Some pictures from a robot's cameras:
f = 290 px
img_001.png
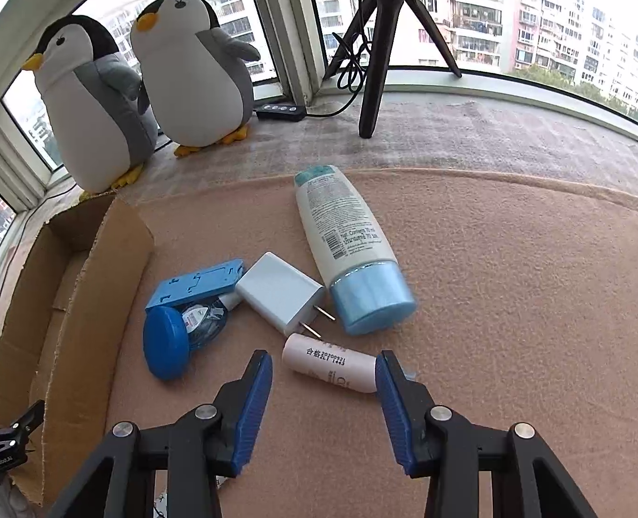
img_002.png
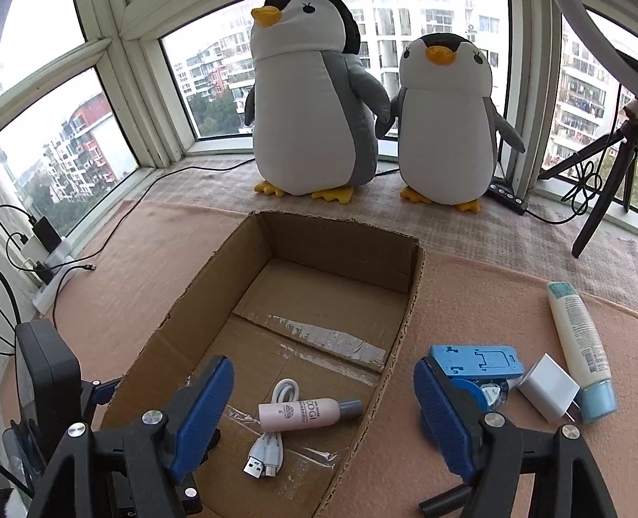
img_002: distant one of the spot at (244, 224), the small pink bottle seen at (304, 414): spot at (244, 224)
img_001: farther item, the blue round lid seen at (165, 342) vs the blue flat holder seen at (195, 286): blue flat holder
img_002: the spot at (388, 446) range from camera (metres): 0.17
